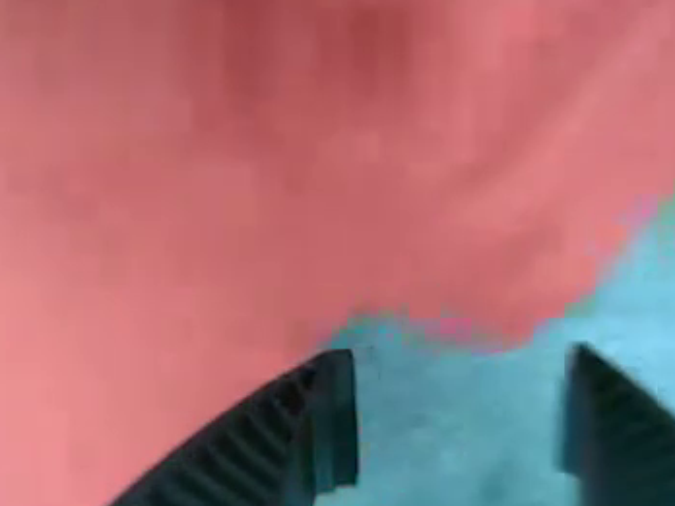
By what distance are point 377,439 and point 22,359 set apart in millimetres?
86

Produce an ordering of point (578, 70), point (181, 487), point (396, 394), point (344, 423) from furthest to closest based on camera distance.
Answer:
point (396, 394) → point (578, 70) → point (344, 423) → point (181, 487)

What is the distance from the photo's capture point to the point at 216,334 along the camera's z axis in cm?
20.8

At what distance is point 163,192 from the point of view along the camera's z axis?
196mm

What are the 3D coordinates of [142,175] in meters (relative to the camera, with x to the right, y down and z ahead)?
(-0.043, -0.017, 0.196)

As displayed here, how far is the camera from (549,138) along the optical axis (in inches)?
7.21

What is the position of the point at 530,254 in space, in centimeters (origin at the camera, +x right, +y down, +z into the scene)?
(4.3, 0.0, 19.3)

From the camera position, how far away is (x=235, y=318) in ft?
0.675

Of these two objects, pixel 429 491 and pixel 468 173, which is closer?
pixel 468 173

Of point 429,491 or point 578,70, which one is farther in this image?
point 429,491

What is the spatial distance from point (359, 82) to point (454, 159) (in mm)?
26

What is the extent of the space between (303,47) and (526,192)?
0.187 feet

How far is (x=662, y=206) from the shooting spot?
0.610ft

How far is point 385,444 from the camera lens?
21.4 cm

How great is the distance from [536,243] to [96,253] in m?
0.099

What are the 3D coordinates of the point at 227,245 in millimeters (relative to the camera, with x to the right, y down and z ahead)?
(-25, -2, 199)

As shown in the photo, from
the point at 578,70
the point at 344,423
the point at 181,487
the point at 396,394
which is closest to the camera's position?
the point at 181,487

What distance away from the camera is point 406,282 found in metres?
0.198

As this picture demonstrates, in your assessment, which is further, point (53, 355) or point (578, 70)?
point (53, 355)

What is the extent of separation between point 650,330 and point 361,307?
0.218 ft

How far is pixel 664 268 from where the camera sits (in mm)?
191

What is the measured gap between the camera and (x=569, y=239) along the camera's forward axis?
191mm
